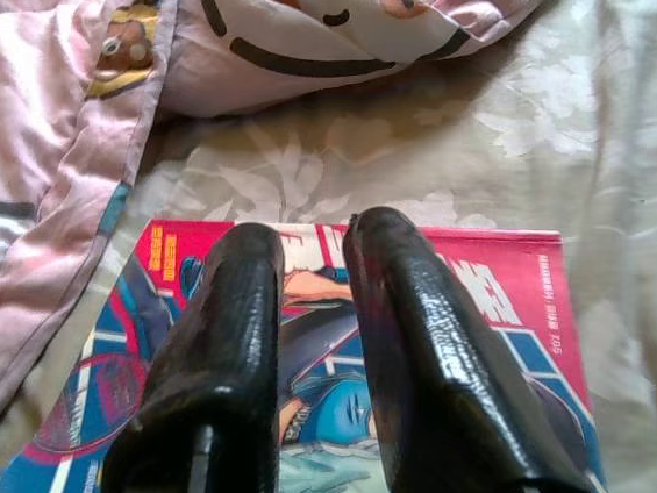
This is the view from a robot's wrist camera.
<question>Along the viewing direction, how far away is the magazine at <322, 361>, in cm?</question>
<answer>19.1 cm</answer>
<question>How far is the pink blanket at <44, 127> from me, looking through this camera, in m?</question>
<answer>0.277 m</answer>
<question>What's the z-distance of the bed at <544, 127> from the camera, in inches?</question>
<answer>10.9 in</answer>
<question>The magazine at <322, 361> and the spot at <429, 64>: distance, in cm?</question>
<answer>22.9 cm</answer>
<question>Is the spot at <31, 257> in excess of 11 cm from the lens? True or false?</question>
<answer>true</answer>
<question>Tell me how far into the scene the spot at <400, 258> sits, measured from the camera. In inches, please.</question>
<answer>2.9 in</answer>
